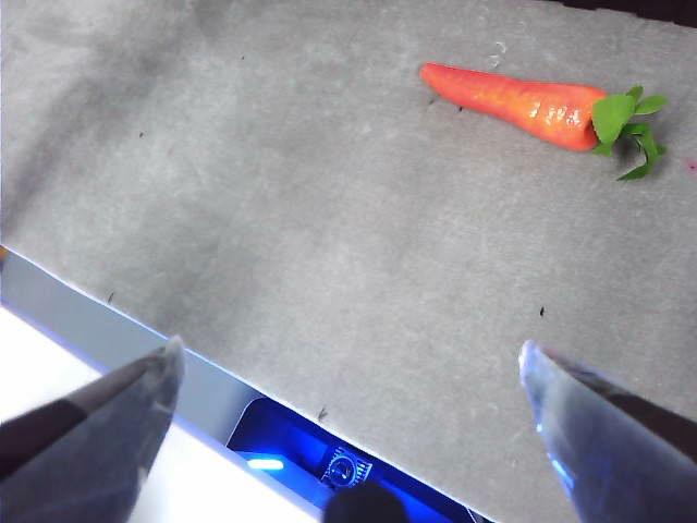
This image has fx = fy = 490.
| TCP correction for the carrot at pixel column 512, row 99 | 10.6 centimetres to the right; 5.3 centimetres up |
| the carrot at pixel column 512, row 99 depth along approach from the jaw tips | 23.5 centimetres |
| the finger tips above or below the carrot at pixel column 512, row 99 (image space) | below |
